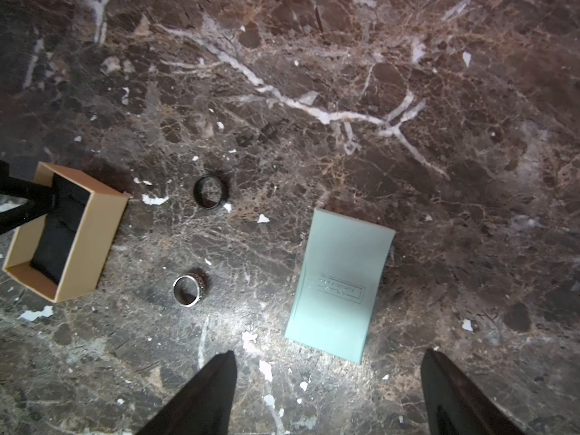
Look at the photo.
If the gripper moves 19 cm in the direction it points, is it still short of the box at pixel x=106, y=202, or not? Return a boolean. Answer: false
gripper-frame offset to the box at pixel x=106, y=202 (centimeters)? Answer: left 15.4 cm / up 2.5 cm / forward 9.8 cm
